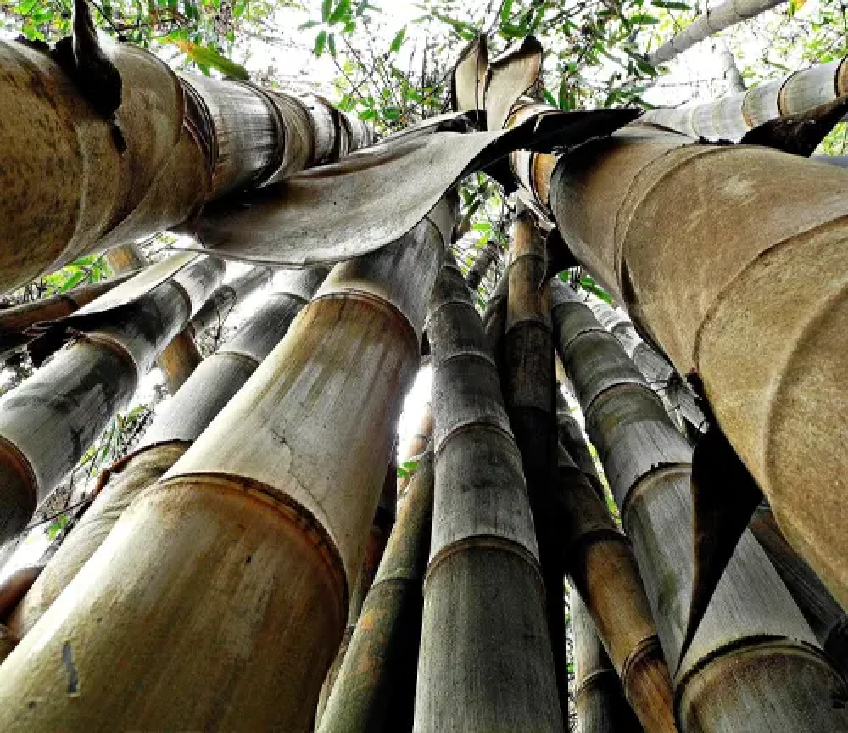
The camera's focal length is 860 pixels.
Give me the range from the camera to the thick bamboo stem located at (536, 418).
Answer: about 95.4 in
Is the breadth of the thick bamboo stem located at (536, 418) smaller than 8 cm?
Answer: no
